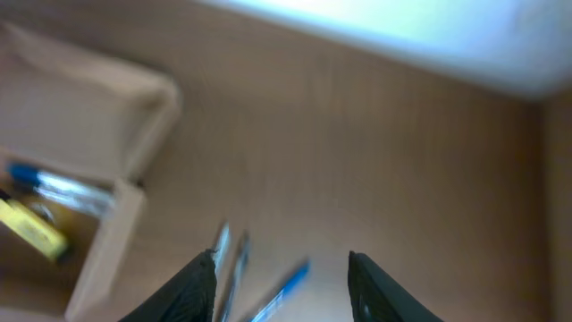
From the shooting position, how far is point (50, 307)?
33.8 cm

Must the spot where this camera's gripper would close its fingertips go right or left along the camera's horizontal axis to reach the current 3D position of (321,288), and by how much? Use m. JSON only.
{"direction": "right", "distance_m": 0.054}

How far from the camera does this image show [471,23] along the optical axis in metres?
0.47

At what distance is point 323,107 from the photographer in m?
0.46

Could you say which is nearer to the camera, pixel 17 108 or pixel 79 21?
pixel 17 108

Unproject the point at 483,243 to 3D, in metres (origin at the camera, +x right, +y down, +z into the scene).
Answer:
(0.332, 0.139, 0.475)

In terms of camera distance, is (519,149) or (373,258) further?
(519,149)

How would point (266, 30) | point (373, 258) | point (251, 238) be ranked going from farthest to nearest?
1. point (266, 30)
2. point (373, 258)
3. point (251, 238)

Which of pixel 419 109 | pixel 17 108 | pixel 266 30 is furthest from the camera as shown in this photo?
pixel 419 109

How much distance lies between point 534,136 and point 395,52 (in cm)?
30.9

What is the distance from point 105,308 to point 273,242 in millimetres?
219

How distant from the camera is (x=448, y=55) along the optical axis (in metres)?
0.53

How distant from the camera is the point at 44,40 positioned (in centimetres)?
33.8

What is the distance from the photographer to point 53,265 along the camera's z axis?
345mm

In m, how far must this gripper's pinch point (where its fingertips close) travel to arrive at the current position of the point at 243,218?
0.32

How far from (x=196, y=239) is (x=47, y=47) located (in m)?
0.29

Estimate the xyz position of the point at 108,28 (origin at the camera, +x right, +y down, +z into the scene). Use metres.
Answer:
(-0.250, -0.188, 0.411)

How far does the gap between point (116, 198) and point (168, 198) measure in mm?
93

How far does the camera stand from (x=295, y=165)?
17.00 inches

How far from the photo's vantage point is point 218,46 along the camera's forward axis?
44.0 cm

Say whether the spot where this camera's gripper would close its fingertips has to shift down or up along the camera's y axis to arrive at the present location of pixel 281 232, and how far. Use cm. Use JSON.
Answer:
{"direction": "down", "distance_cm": 6.7}

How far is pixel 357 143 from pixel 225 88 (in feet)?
0.72

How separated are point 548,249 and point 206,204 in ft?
1.91

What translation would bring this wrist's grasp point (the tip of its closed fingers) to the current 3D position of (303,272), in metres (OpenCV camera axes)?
(0.028, 0.123, 0.312)

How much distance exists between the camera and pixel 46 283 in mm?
340

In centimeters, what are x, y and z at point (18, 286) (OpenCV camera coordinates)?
(-30.7, 14.7, 33.3)

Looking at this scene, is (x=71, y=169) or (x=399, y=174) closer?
(x=71, y=169)
